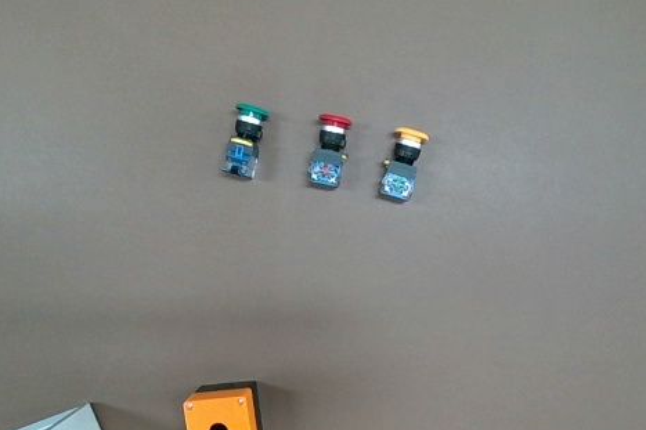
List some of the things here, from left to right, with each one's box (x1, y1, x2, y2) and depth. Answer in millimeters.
- small toy figure: [223, 102, 268, 180]; 592 mm
- small toy figure: [308, 113, 353, 189]; 600 mm
- small toy figure: [380, 127, 429, 202]; 603 mm

